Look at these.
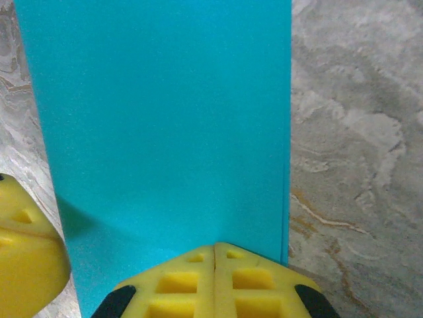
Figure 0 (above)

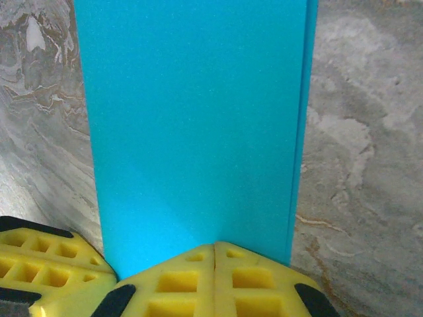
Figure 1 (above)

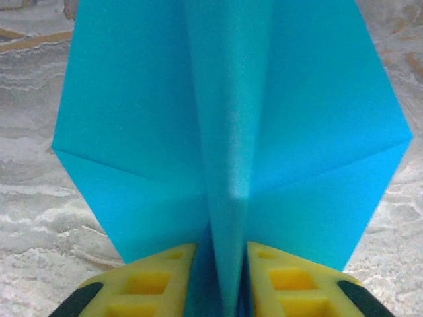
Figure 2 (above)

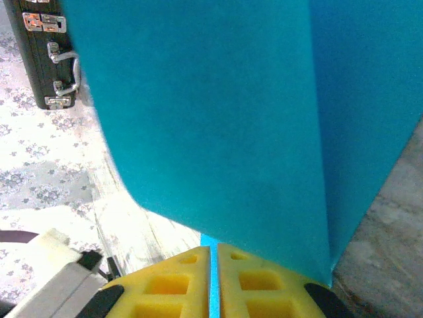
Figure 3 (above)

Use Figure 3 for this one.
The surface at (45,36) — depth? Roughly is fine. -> ~0.31 m
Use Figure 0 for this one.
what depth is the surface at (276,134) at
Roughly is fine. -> ~0.07 m
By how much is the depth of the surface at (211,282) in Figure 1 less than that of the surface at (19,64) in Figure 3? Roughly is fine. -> 0.51 m
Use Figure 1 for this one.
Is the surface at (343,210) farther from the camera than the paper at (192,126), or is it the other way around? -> The paper at (192,126)
